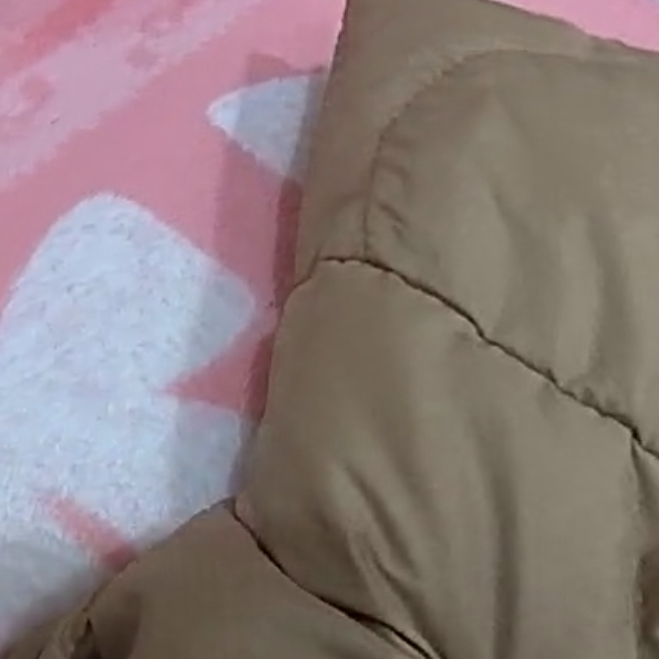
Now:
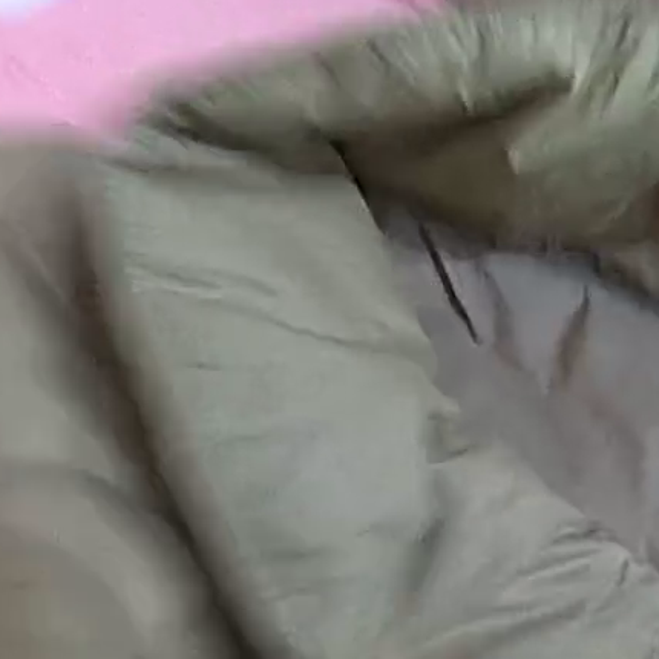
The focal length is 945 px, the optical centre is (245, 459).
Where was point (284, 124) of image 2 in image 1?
out of view
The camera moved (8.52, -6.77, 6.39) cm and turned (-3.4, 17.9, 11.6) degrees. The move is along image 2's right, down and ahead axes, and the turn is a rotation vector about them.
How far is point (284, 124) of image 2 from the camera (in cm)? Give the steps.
In image 1: out of view, so can't triangulate
Estimated depth ≈ 15.4 cm
